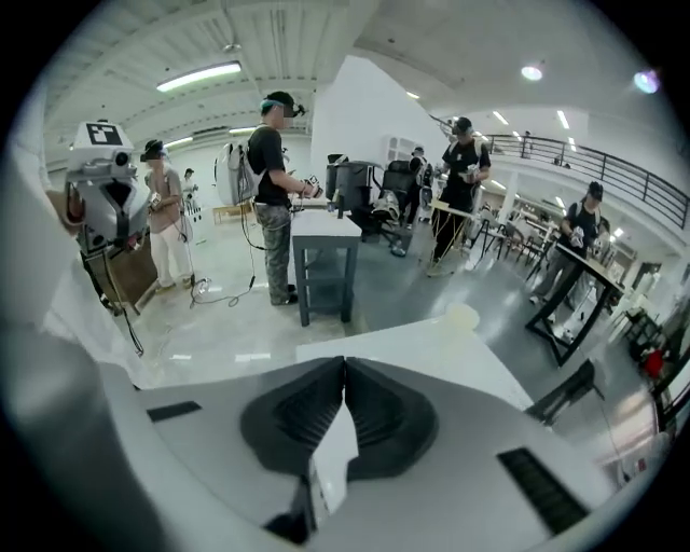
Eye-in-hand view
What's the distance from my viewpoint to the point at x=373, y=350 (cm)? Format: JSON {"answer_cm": 29.6}
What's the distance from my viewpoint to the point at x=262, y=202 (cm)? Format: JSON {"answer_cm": 90.2}
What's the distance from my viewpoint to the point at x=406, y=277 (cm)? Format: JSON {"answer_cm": 147.3}
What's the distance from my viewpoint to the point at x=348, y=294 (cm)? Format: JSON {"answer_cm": 119.1}
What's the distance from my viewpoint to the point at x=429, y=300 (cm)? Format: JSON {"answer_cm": 120.5}
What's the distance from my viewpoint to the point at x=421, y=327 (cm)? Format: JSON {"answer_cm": 35.1}
